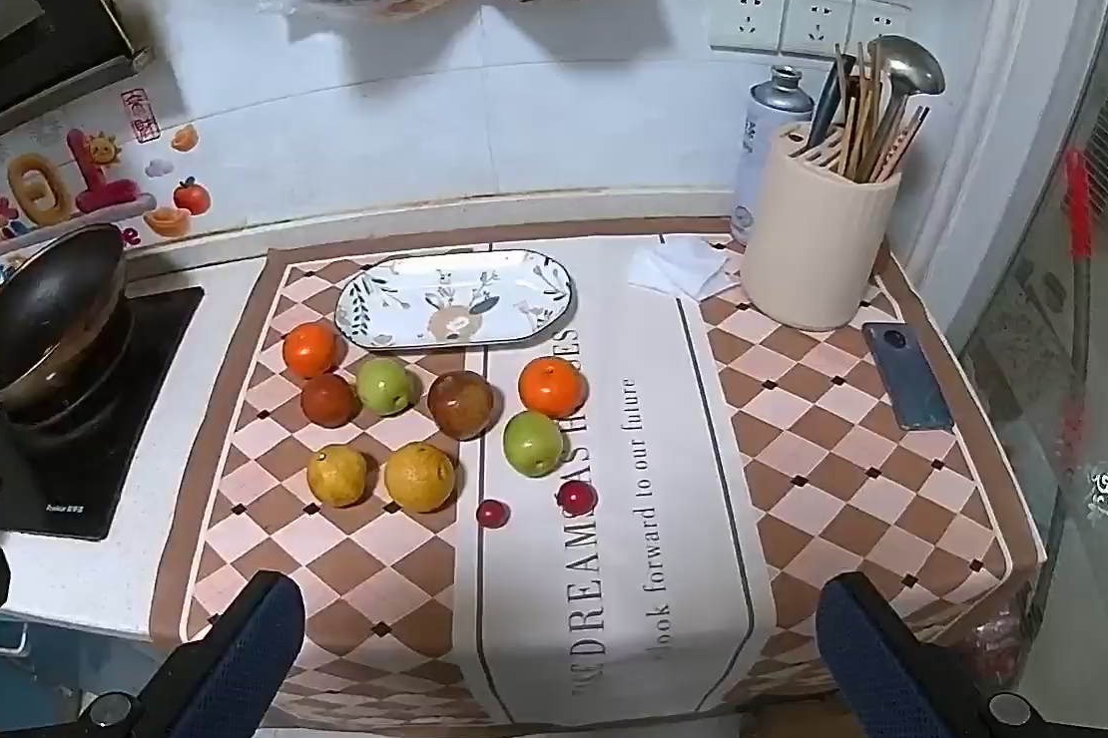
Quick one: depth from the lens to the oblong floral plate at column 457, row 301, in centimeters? approximately 72.5 centimeters
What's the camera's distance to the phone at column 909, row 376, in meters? approximately 0.630 meters
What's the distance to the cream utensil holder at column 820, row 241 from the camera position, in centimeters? approximately 59.3 centimeters
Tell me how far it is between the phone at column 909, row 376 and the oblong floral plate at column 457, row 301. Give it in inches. approximately 21.3 inches
